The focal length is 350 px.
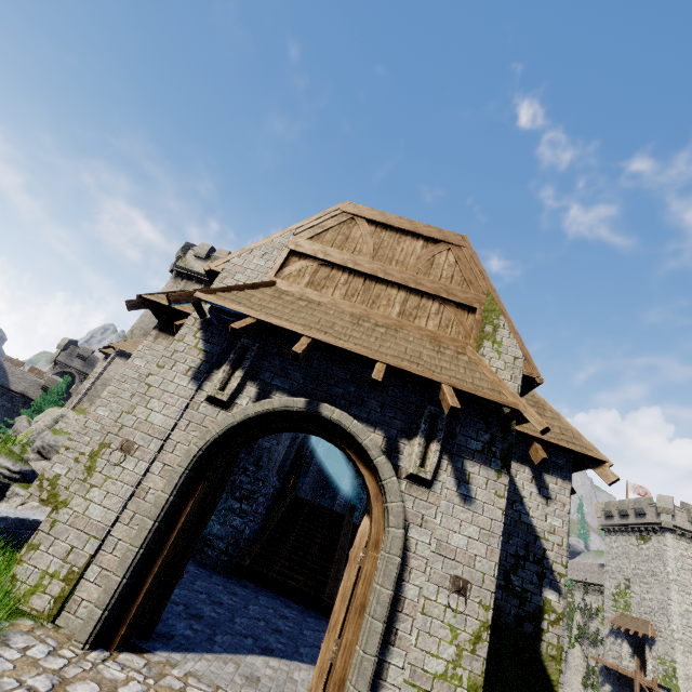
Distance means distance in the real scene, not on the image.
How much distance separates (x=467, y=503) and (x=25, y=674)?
5505mm

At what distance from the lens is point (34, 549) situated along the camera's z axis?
4.80m

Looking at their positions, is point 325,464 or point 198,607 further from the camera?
point 325,464

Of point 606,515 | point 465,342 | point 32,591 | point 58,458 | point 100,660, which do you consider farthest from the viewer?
point 606,515

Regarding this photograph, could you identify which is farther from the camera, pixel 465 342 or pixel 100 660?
pixel 465 342

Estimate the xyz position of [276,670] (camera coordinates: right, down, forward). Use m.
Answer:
(-1.17, 5.44, 5.79)

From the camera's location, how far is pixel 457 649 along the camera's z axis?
4527 mm

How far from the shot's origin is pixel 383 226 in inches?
328

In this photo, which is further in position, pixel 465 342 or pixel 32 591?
pixel 465 342

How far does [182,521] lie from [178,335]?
10.5 feet

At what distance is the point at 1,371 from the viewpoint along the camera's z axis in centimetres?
4219

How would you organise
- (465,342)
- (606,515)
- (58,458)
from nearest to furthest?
(465,342) < (58,458) < (606,515)

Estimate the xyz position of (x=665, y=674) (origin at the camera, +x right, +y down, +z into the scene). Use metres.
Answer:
(30.16, 30.97, 32.66)

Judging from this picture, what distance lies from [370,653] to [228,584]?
7.52 meters

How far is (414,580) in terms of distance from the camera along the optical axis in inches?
193

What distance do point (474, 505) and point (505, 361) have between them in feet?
8.93

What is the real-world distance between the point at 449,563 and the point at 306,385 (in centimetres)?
350

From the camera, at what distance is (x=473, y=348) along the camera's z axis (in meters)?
6.72

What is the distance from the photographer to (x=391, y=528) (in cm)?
501

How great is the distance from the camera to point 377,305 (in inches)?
284

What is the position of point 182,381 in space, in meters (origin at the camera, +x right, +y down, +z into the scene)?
(-2.89, 0.62, 6.09)

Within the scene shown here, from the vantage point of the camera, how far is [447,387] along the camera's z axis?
5.43 metres

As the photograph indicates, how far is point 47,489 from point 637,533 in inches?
2191
